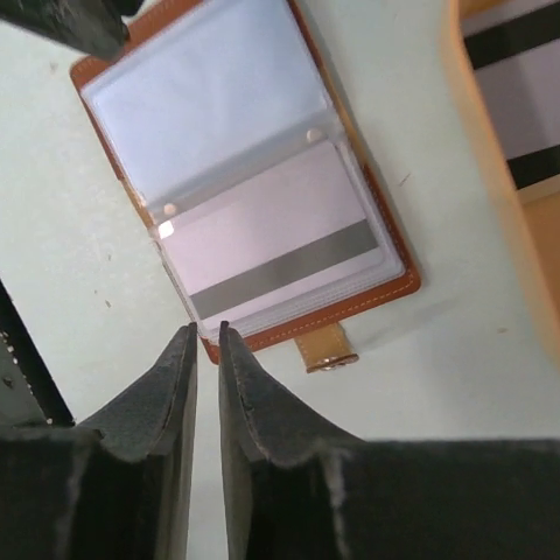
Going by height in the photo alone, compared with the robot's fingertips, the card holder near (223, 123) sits higher.
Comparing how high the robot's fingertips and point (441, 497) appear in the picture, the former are higher.
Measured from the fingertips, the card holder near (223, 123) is 4 inches away.
